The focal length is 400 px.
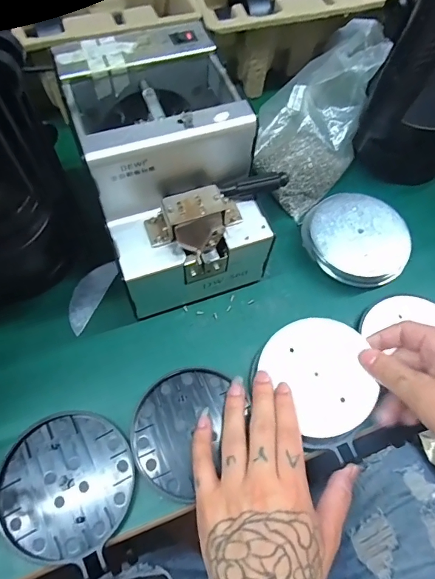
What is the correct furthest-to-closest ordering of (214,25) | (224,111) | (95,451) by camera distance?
(214,25), (95,451), (224,111)

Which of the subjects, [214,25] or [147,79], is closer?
[147,79]

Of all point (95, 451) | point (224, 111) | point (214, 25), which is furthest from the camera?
point (214, 25)

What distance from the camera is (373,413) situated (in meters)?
0.311

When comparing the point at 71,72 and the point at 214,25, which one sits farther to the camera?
the point at 214,25

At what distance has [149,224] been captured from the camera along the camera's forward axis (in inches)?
12.45

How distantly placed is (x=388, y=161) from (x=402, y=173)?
0.026 meters

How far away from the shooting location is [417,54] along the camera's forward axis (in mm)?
295

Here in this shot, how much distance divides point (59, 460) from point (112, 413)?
51mm

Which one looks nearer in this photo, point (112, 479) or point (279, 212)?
point (112, 479)

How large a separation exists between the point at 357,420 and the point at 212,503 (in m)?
0.124

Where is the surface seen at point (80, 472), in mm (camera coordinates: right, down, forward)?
(-105, 140, 307)

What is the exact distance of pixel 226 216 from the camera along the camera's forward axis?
0.320 meters

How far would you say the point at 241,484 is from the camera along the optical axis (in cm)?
27.9

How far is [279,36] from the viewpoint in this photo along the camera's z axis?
0.457m

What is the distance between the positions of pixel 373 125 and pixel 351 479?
0.300m

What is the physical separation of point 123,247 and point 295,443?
0.194m

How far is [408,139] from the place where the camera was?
413 millimetres

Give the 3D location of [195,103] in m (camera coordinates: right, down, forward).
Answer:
(-0.019, -0.163, 0.352)

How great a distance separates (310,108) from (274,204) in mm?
105

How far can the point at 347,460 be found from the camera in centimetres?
31.4

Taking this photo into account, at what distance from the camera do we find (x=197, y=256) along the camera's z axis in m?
0.316

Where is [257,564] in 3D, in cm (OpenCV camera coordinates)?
(2.5, 17.2, 25.2)
